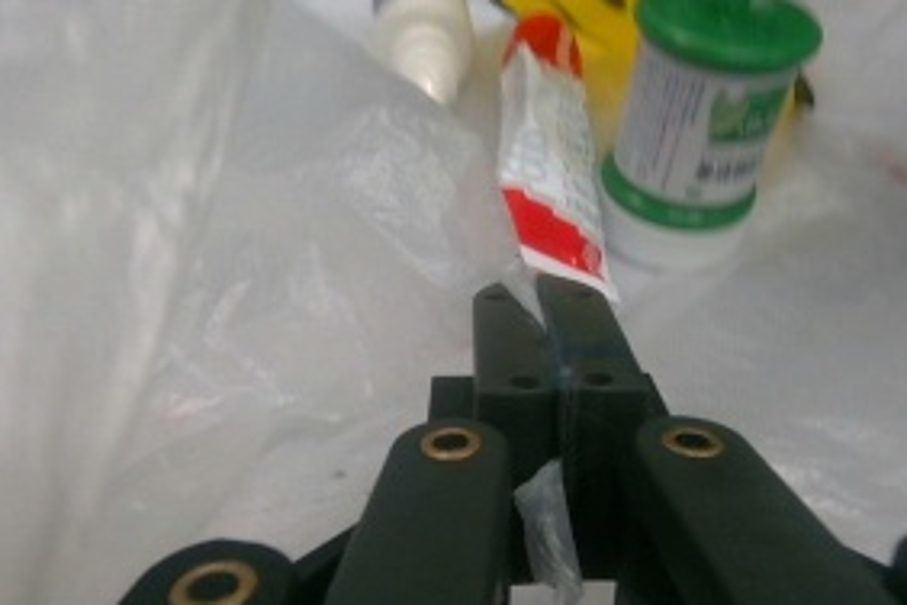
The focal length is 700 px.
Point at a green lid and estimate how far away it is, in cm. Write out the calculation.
Position in the image: (725, 33)
Opposite edges: (648, 35), (818, 35)
Size in the image = 818 - 648 = 170 px
Real size ~ 3.9 cm
Depth = focal length * real size / size in the image = 700 * 3.9 / 170 = 16.1 cm
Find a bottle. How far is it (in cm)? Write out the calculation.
Position in the image: (422, 40)
Opposite edges: (371, 51), (471, 51)
Size in the image = 471 - 371 = 100 px
Real size ~ 3.2 cm
Depth = focal length * real size / size in the image = 700 * 3.2 / 100 = 22.4 cm
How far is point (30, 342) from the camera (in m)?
0.155
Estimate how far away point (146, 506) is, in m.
0.131
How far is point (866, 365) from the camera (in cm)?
16.4
